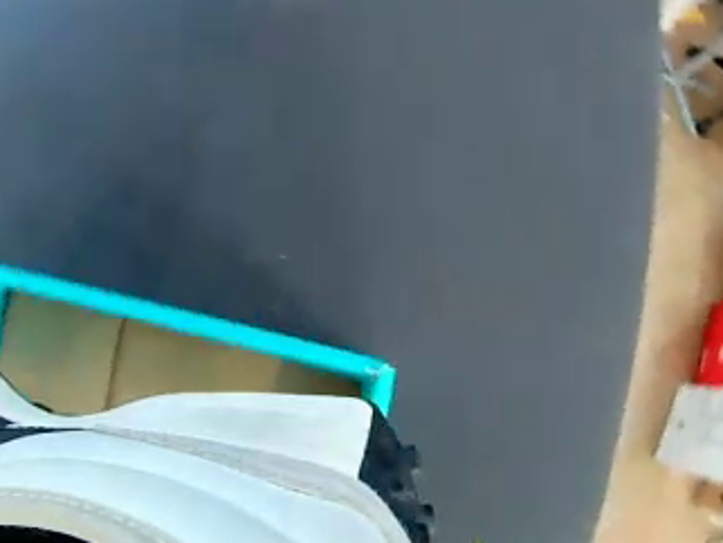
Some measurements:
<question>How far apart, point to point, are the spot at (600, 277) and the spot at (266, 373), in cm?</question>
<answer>I'd say 30.6cm.</answer>
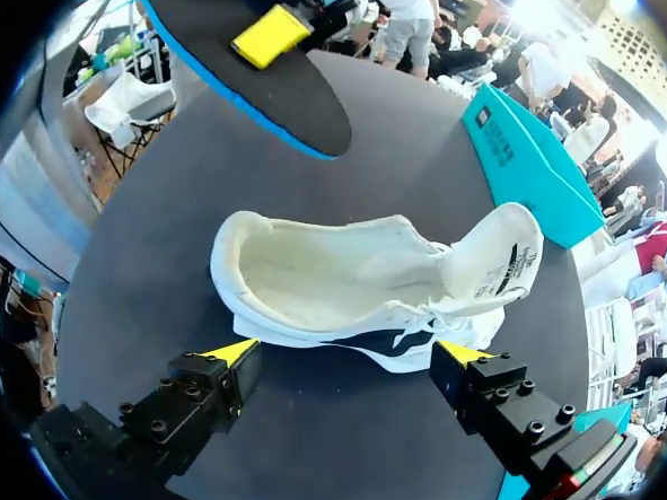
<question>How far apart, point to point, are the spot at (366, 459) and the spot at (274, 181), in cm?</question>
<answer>I'd say 33.9cm.</answer>
